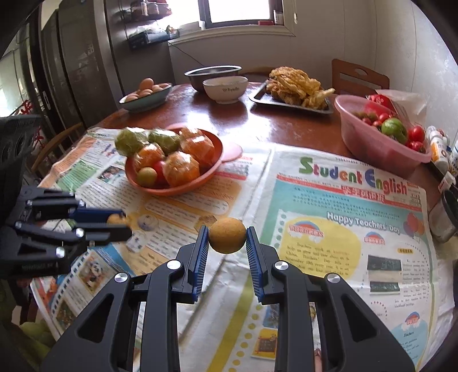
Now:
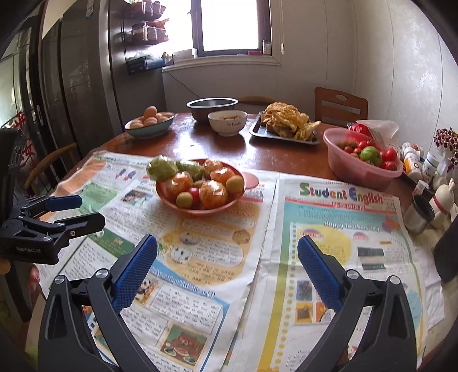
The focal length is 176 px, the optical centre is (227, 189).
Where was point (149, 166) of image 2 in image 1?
[116, 140]
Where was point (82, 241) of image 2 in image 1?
[59, 221]
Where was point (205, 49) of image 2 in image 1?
[213, 20]
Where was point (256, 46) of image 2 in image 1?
[267, 16]
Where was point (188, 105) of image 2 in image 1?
[187, 74]
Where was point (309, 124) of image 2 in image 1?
[320, 91]
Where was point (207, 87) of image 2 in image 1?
[217, 58]
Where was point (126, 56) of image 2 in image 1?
[127, 33]
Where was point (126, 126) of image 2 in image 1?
[122, 101]
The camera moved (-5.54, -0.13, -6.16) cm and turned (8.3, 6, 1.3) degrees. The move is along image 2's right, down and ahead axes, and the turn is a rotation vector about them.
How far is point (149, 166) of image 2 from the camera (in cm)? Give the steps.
In image 1: (116, 140)
Lens distortion: too large to triangulate
Estimated depth ~ 25.8 cm
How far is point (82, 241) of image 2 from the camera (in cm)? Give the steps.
In image 1: (59, 221)
Lens distortion: too large to triangulate
Estimated depth ~ 20.7 cm
